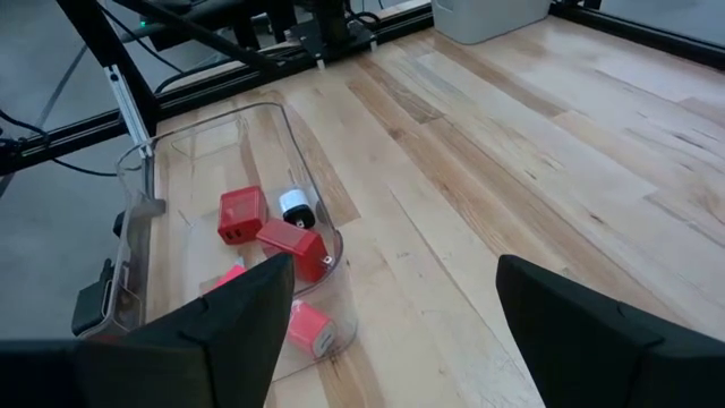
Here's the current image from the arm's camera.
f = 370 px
1. is the red block seen at (x=242, y=203) thinner than 1.1 inches across
Return a boolean.
False
